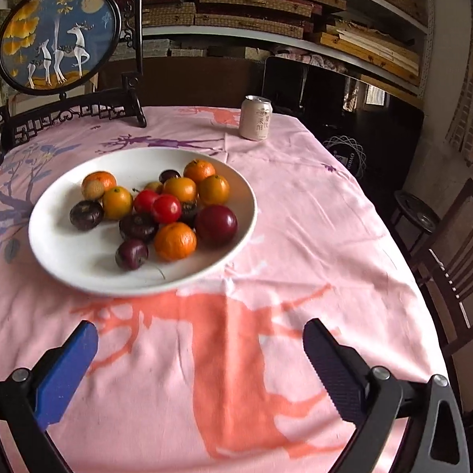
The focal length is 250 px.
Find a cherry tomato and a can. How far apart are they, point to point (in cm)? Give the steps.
Cherry tomato: pixel (166, 209), depth ≈ 23.4 cm
Can: pixel (255, 107), depth ≈ 42.3 cm
Offset in the image plane ≈ 28.2 cm
Depth offset = 42.3 - 23.4 = 18.9 cm
Straight-line distance = √(offset in the image plane² + depth offset²) = √(28.2² + 18.9²) = 33.9 cm
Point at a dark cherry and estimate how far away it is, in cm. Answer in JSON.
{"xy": [85, 214], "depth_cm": 24.1}
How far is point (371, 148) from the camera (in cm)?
100.2
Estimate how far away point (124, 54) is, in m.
0.944
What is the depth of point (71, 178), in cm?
29.3
